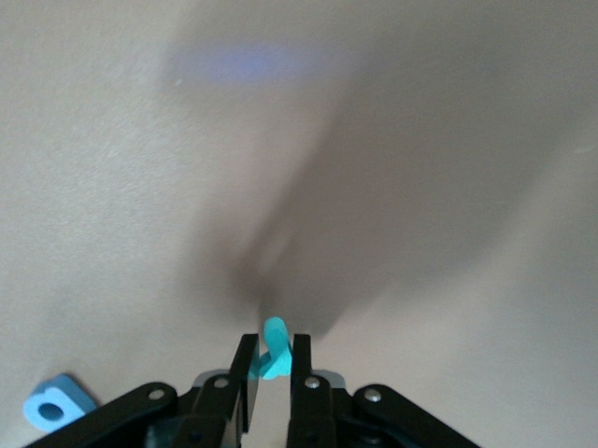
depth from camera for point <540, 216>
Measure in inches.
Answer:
6.6
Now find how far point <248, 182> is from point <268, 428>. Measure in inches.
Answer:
5.4
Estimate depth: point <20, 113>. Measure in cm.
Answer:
13.0
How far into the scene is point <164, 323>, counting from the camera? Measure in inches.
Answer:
6.5
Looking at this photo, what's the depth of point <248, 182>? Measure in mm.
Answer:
147
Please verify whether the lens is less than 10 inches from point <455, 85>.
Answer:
Yes
